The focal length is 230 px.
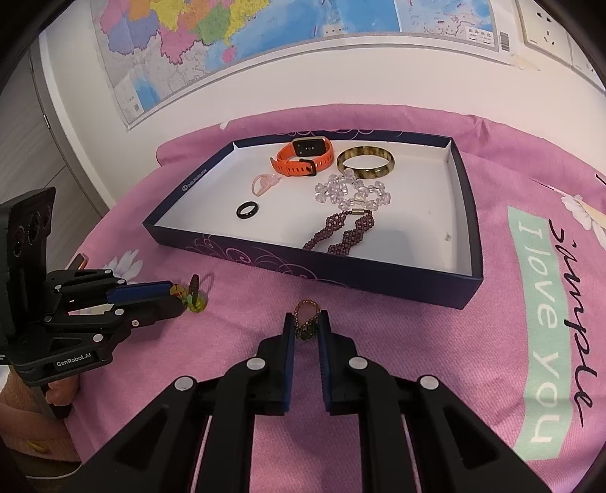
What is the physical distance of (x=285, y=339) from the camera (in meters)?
0.096

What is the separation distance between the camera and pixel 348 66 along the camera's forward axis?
0.236m

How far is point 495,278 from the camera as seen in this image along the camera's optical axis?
0.386ft

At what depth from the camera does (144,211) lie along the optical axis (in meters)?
0.306

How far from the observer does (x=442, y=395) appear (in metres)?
0.057

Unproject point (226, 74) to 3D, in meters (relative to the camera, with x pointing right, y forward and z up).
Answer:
(-0.142, 0.301, 0.342)

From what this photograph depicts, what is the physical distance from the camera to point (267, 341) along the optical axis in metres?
0.096

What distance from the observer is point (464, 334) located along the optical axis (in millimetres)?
103

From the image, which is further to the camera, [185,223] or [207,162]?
[207,162]

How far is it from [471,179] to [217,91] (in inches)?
17.54

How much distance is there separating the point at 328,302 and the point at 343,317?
0.56 inches

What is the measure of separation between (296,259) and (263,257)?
0.027 metres

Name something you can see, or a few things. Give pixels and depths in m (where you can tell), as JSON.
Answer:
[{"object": "beaded ring", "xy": [305, 319]}, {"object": "tray", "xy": [378, 275], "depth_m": 0.119}]

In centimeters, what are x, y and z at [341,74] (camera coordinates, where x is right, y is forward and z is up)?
(5.4, 25.1, 27.0)

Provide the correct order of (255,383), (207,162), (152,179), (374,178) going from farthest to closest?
1. (152,179)
2. (207,162)
3. (374,178)
4. (255,383)

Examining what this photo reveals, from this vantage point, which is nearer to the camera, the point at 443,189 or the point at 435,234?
the point at 435,234

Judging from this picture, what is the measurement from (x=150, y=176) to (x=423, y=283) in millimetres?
577

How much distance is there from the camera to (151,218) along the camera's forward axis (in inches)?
8.58
